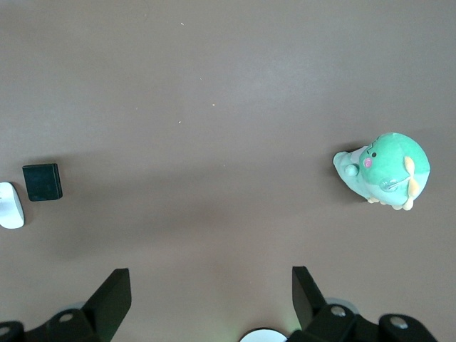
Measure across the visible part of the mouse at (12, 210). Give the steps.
Actual span ~ 10.8 cm
Edge pixels: (12, 184), (12, 229)
Span in pixels = 229 - 184 = 45 px
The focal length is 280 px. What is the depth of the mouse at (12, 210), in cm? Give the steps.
Distance = focal length * actual span / span in pixels = 280 * 10.8 / 45 = 67.2 cm
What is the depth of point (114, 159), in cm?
62.5
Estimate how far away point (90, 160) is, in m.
0.626
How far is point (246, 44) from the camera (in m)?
0.572
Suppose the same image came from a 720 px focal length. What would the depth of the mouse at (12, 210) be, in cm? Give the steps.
Distance = focal length * actual span / span in pixels = 720 * 10.8 / 45 = 172.8 cm
